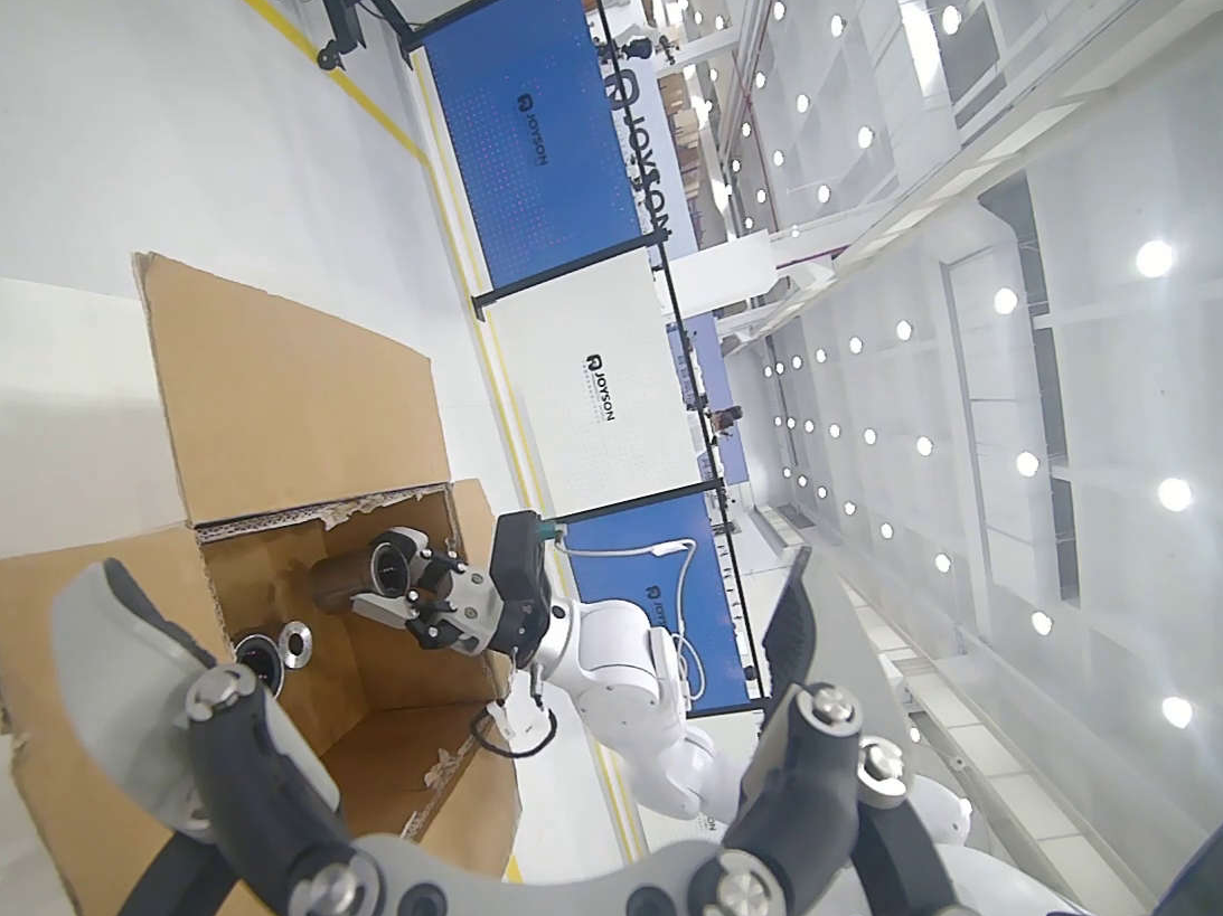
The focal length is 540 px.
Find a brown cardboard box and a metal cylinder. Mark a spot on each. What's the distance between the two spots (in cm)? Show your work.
Brown cardboard box: pixel (306, 427), depth ≈ 31.1 cm
Metal cylinder: pixel (370, 572), depth ≈ 43.0 cm
Gap across the image ≈ 9.3 cm
Depth gap = 43.0 − 31.1 = 11.9 cm
Total distance = √(gap across the image² + depth gap²) = √(9.3² + 11.9²) = 15.1 cm
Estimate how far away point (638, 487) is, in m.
3.145
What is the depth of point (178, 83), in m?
1.297
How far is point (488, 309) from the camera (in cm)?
312.2
